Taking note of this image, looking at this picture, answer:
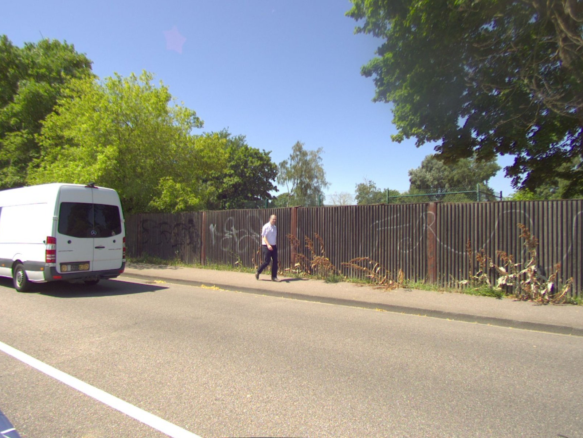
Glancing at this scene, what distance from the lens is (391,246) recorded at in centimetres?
969

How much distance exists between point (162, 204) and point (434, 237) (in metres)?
9.94

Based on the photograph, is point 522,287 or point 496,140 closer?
point 522,287

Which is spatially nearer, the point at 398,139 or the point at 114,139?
the point at 114,139

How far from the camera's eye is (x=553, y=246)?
26.2ft

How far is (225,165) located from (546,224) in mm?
15523

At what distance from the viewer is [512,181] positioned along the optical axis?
59.0 ft

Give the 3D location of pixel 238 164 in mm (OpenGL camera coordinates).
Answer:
(-9256, 9192, -62687)

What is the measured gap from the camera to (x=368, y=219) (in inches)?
396

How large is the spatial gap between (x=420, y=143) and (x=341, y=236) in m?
7.71

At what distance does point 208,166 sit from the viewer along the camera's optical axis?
17.9 metres

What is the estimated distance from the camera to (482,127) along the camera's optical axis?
49.9ft

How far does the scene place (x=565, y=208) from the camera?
25.9 ft

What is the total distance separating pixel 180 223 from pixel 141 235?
5409mm

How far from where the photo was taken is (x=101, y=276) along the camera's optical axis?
25.4 feet

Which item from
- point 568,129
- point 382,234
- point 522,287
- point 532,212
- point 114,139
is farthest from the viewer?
point 568,129

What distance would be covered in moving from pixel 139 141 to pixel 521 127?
16347mm

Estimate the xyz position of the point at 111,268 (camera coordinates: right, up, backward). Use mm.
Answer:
(-4069, -1083, -7961)

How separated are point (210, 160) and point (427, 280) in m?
11.6

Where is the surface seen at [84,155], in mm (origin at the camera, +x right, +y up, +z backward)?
(-8334, 2478, -14089)

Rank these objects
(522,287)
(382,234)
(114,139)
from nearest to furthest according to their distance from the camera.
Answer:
1. (522,287)
2. (382,234)
3. (114,139)

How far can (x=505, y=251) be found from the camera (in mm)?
8398

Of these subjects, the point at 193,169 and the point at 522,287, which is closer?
the point at 522,287
